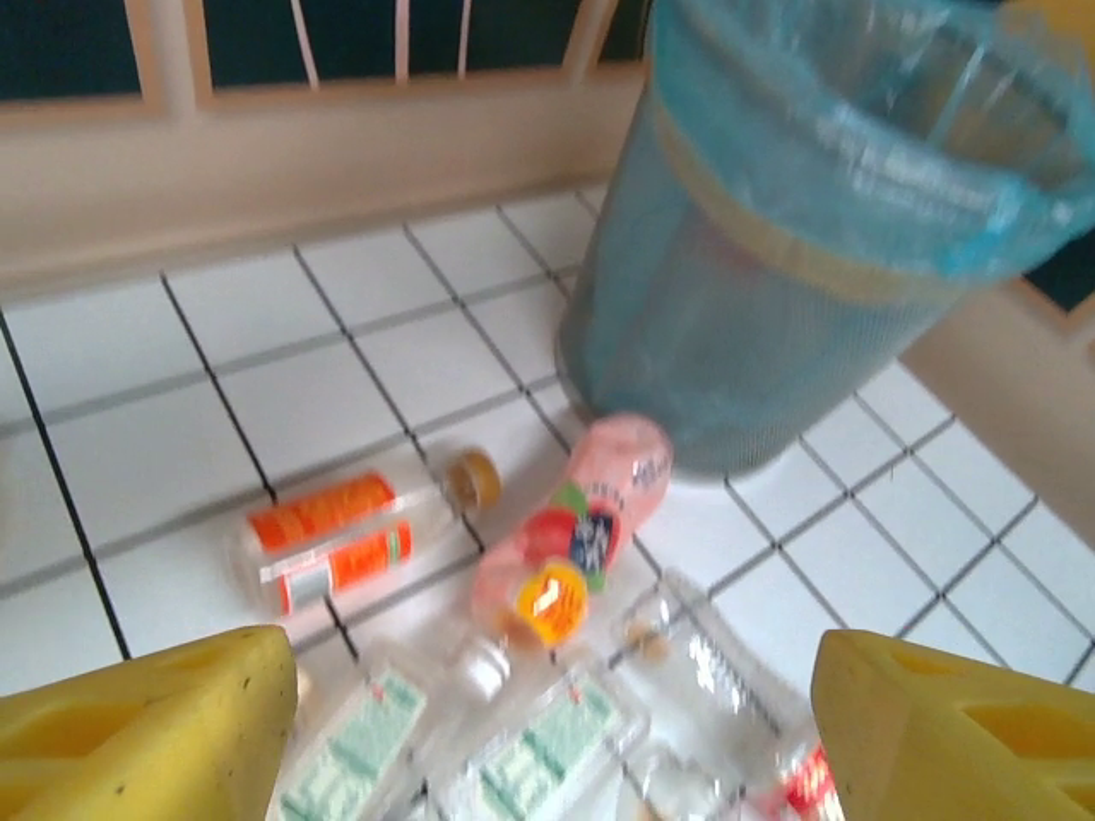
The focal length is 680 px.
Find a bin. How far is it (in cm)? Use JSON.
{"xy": [736, 327], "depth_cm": 38.3}
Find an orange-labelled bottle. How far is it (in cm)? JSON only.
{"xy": [344, 532], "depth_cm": 35.8}
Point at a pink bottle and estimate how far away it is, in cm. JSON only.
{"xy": [591, 515], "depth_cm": 40.4}
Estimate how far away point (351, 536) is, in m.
0.359
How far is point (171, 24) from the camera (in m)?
0.412
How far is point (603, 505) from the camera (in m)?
0.413
